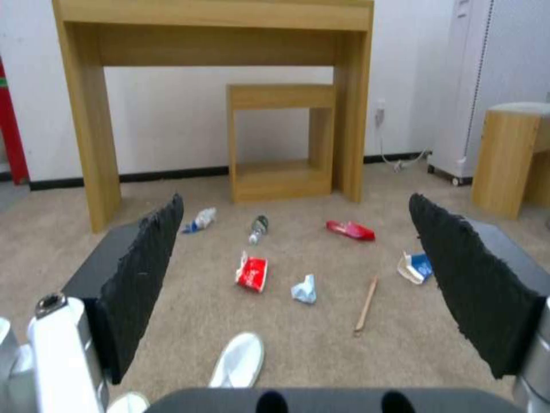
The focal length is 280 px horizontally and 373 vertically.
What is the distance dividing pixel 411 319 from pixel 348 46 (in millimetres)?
1135

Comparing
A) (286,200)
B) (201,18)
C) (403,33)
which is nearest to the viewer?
(201,18)

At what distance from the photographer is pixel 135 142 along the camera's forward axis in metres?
1.81

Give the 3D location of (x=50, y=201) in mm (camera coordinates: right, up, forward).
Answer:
(-1317, 26, 1576)

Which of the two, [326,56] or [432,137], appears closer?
[326,56]

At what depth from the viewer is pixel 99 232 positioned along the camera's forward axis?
4.213 ft

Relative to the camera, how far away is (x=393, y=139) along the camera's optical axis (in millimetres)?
2232

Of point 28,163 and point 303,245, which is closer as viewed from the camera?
point 303,245

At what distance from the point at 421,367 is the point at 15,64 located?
225.6 cm

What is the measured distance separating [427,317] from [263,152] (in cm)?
139.7

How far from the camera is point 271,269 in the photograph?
3.436ft

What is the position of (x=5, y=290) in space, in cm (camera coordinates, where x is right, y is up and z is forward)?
(-93.6, -21.6, 93.8)

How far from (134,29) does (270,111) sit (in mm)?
898

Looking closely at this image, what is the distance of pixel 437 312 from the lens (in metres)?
0.86

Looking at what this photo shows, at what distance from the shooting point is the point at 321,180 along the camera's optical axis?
1.65 m

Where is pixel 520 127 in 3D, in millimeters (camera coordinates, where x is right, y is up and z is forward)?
(1178, 288, 1320)

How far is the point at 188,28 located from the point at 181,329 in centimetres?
120.4

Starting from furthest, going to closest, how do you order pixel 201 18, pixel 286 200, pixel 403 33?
pixel 403 33
pixel 286 200
pixel 201 18

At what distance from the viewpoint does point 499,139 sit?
55.20 inches

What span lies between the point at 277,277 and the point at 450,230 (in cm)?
92.4

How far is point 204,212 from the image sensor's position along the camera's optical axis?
132.2cm

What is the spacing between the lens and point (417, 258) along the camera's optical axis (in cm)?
100.4

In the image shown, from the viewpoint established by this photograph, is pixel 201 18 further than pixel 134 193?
No
